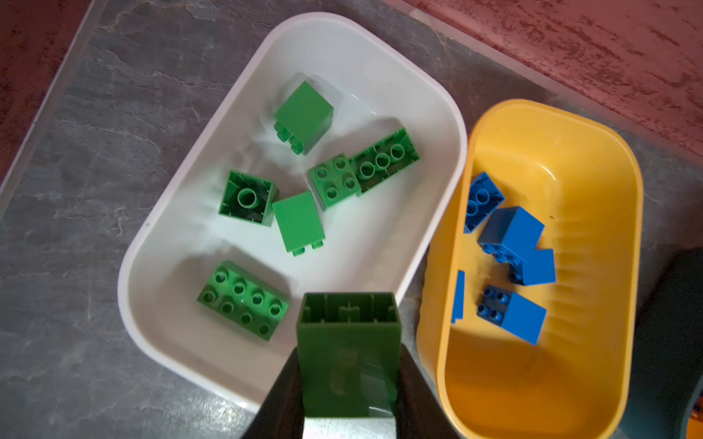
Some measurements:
What's the camera depth reading for point (537, 81)? Use m.
Point (537, 81) sits about 0.280 m away.

Estimate how far from the lens point (218, 312) is. Use m.
0.193 m.

Which has the larger depth value, point (441, 394) or point (308, 391)?
The more distant is point (441, 394).

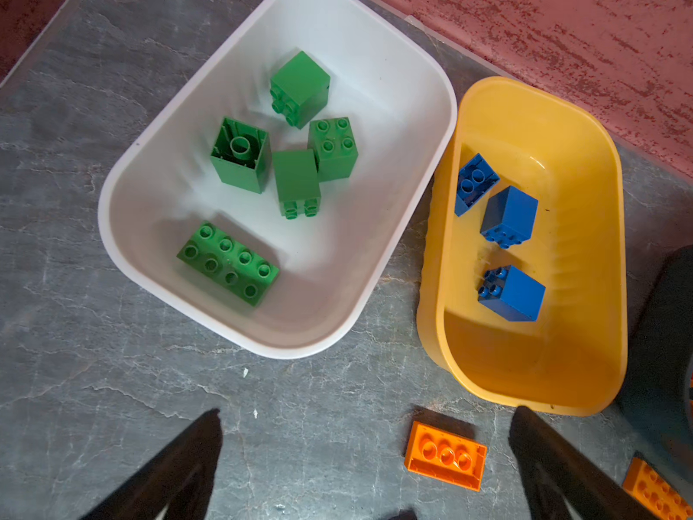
What's the camera depth reading for point (448, 485)? Use m.
Point (448, 485) sits about 0.239 m away.

Estimate how far from the lens point (218, 65) is. Use m.
0.200 m.

Which has the larger depth value, point (326, 441) or point (553, 173)?
The more distant is point (553, 173).

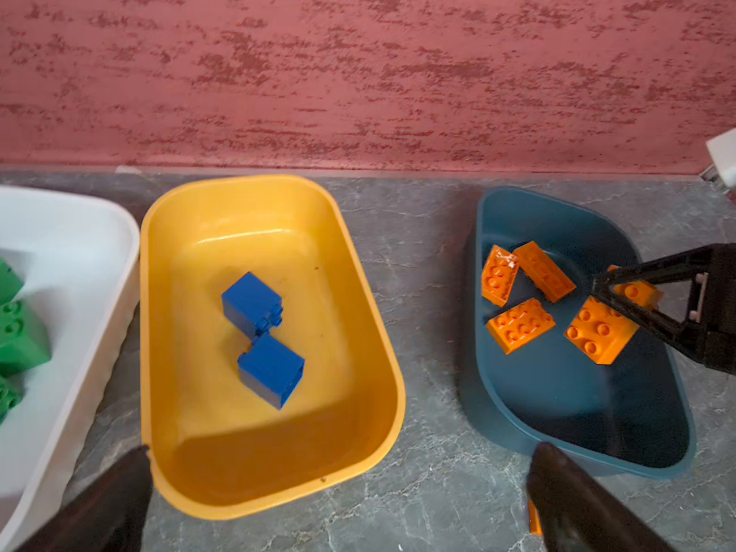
What's the camera depth reading for point (319, 37)? Use m.
Point (319, 37) sits about 0.356 m away.

Estimate how far from the lens point (222, 72) is. Use m.
0.362 m.

Which has the larger depth value, point (629, 359) or point (43, 483)?
The more distant is point (629, 359).

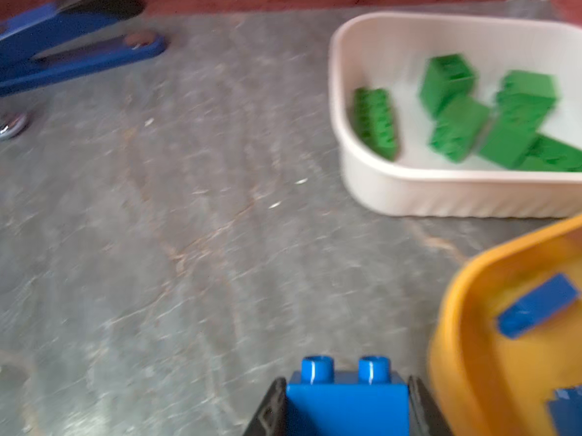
What's the camera depth reading for point (315, 275)? Use m.
Point (315, 275) sits about 0.228 m away.

Estimate how far from the lens point (498, 408) is. Use m.
0.177 m.

Which has the larger depth value, point (236, 377) or point (3, 259)?
The more distant is point (3, 259).

